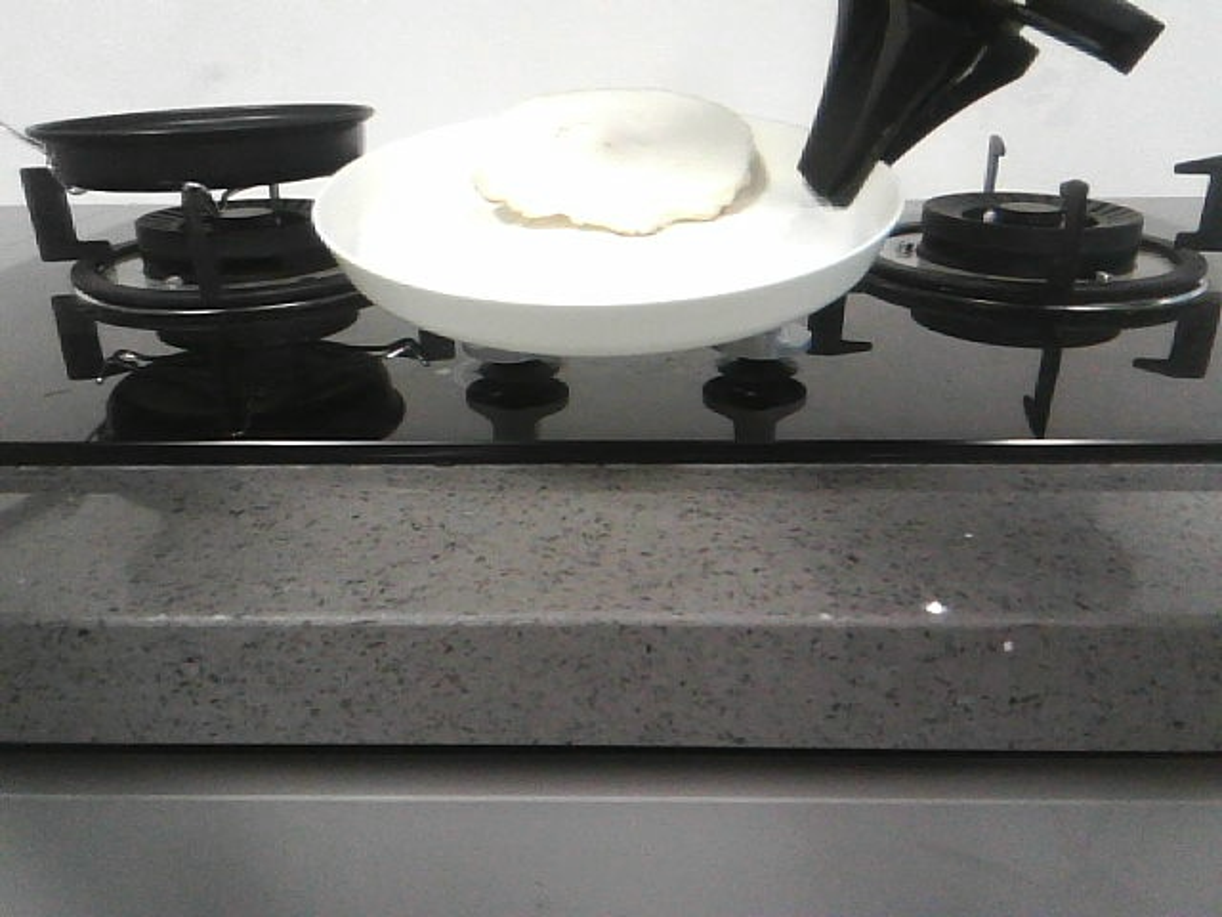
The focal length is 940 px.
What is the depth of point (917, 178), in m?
0.78
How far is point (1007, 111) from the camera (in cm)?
75.5
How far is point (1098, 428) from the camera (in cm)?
85.2
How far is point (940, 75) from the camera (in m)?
0.29
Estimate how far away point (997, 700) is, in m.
0.24
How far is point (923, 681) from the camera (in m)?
0.24
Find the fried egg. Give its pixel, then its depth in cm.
(602, 155), 33.0 cm
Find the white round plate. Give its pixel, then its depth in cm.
(417, 197), 34.7 cm
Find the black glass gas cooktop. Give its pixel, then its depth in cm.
(233, 323), 45.0 cm
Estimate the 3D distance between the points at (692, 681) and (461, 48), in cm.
65.0
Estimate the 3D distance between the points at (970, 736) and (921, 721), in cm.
1.4
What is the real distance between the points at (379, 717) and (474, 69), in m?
0.63
